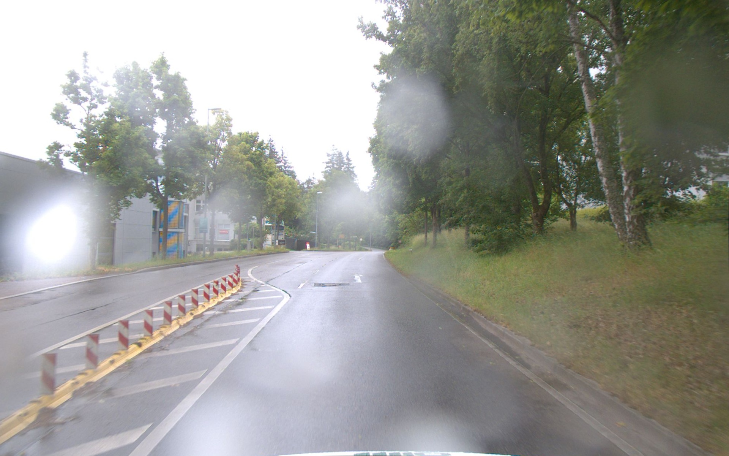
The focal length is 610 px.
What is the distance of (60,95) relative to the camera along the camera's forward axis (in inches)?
852

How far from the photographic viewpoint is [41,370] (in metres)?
5.09

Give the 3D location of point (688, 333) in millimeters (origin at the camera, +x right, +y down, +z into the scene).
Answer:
(3605, 1182, 6955)

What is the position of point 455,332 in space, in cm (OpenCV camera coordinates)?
(133, 162, 962)

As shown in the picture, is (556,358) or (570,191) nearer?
(556,358)

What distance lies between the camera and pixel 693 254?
11818 mm

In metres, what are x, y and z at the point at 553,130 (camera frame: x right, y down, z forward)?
(7.39, -3.62, 24.80)

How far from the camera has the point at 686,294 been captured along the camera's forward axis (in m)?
9.29

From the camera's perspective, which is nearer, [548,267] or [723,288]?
[723,288]

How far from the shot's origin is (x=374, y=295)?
15361 millimetres

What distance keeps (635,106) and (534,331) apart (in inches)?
122

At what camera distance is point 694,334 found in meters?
6.87

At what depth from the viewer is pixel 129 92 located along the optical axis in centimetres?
2982

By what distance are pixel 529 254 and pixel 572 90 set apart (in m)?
4.91

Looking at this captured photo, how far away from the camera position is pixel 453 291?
1408 cm

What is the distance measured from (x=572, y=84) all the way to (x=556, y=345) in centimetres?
1301

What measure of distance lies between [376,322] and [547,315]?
2.95 metres

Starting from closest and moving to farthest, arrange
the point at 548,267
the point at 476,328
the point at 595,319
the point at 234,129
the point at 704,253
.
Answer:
1. the point at 595,319
2. the point at 476,328
3. the point at 704,253
4. the point at 548,267
5. the point at 234,129

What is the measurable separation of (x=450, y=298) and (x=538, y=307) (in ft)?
10.5

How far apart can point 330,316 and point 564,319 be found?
4.44 meters

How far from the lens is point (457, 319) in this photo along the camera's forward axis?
11500mm

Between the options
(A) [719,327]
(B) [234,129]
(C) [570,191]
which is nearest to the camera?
(A) [719,327]
